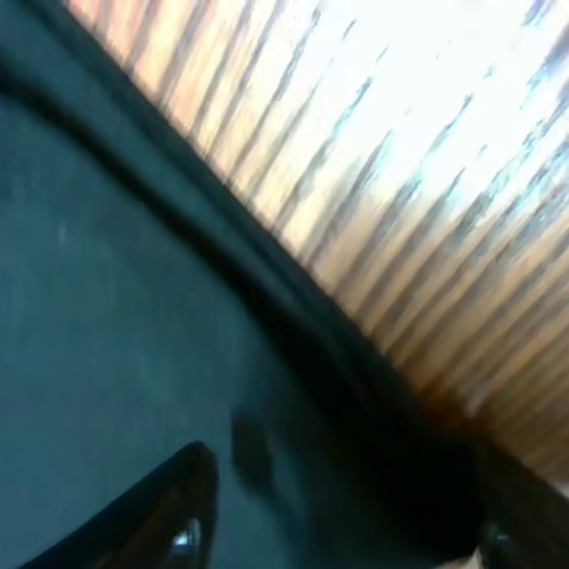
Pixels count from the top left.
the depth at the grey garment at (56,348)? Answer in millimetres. 117
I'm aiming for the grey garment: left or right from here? left
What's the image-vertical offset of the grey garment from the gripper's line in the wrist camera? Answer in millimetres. 9 up
